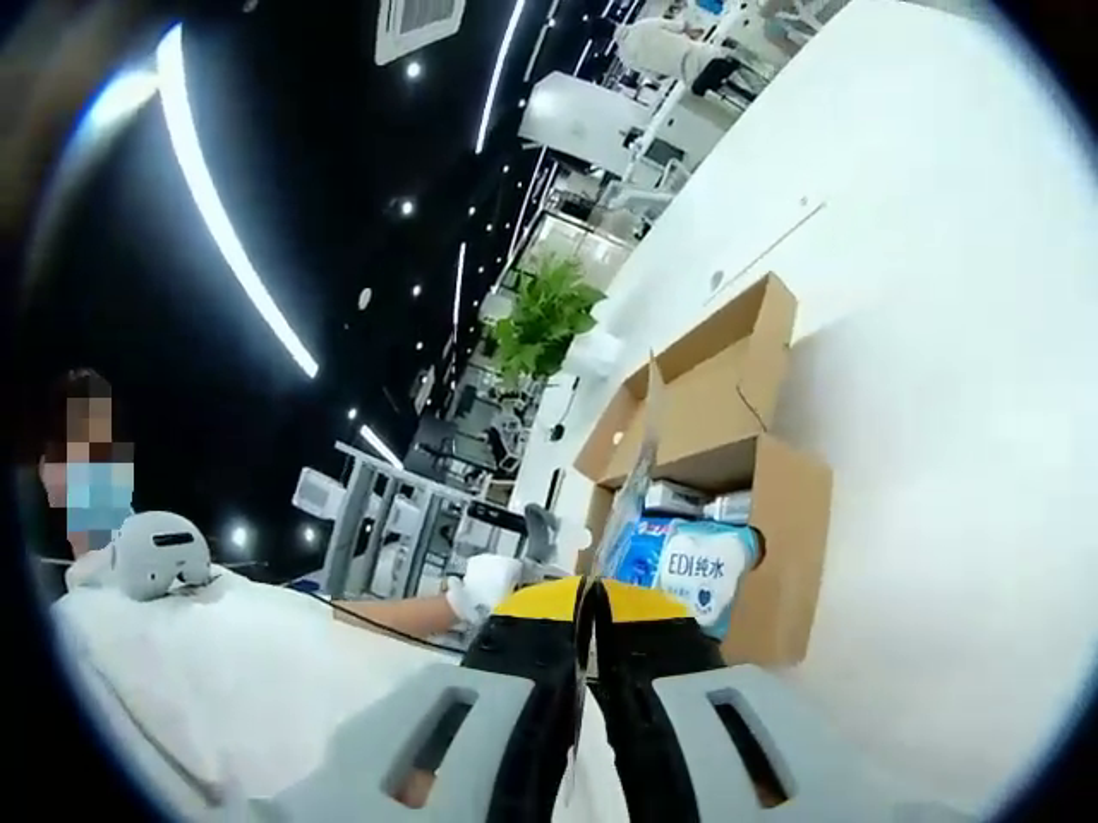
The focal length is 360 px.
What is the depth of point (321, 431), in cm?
270.2
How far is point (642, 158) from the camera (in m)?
2.623
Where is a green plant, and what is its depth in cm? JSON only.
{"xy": [555, 300], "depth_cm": 83.6}
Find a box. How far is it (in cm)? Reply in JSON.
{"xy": [723, 369], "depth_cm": 34.8}
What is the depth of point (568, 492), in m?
0.898
